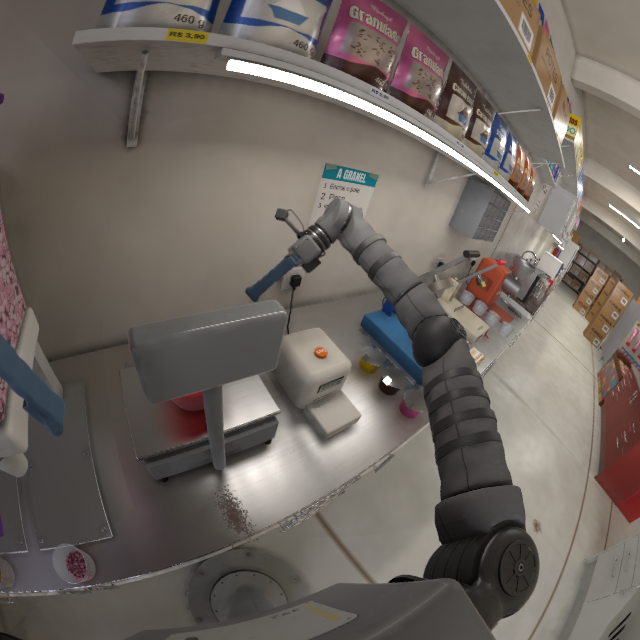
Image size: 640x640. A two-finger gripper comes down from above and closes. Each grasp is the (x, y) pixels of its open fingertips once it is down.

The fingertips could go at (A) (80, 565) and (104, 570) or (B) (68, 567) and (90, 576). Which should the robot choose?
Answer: A

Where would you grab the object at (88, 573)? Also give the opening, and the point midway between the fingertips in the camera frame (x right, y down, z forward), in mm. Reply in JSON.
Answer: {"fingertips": [[89, 585], [90, 546]], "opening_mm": 86, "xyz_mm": [-422, 451, 227]}

